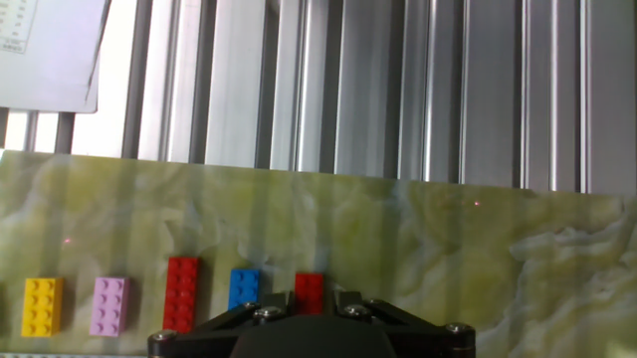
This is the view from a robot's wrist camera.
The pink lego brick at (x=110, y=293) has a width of 1.7 cm.
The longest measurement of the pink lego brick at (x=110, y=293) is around 3.1 cm.
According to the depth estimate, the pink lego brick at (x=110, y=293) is 24.9 cm from the camera.
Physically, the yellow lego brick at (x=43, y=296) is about 3.1 cm in length.
